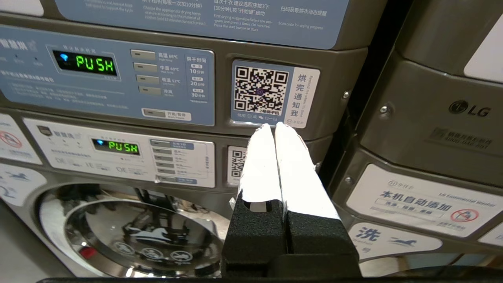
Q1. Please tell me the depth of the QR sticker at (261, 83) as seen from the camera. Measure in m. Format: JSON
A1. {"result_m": 0.301}

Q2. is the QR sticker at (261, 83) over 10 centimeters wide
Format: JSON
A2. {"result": false}

